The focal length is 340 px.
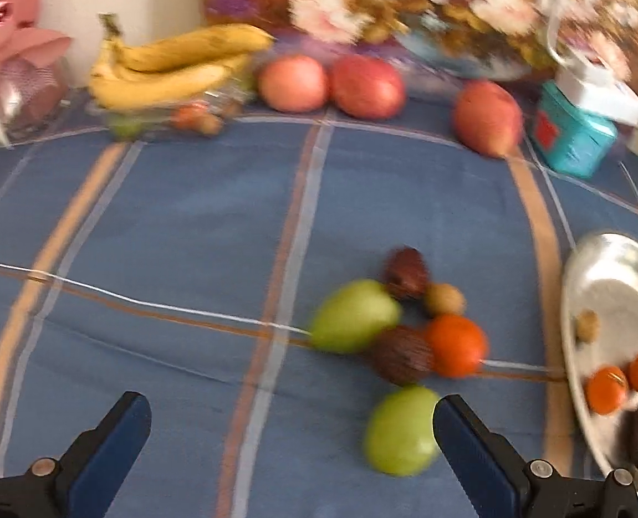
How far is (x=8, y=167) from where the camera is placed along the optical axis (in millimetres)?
338

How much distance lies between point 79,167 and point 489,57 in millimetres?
484

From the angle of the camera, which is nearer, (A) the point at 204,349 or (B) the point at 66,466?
(B) the point at 66,466

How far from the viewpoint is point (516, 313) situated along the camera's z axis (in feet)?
0.682

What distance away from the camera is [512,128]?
274 mm

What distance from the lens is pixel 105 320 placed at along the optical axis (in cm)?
20.3

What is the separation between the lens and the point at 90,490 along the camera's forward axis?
0.052 meters

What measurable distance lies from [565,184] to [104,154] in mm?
506

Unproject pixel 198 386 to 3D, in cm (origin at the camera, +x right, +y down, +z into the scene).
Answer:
(-7.0, 7.4, 18.0)

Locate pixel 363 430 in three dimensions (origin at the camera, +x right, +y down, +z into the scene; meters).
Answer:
(0.026, 0.093, 0.168)

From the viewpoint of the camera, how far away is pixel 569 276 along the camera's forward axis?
7.55 inches

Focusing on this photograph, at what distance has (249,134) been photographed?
0.317m

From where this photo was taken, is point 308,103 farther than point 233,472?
Yes

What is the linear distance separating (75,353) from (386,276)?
0.211 metres

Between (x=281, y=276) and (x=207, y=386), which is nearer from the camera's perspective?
(x=207, y=386)

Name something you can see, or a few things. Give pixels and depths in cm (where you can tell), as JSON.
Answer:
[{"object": "small tan fruit", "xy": [445, 299], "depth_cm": 19.2}, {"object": "teal box", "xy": [572, 132]}, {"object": "green fruit", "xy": [400, 431], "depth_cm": 13.9}]

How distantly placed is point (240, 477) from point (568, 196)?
14.72 inches

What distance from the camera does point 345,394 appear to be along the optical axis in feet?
0.590
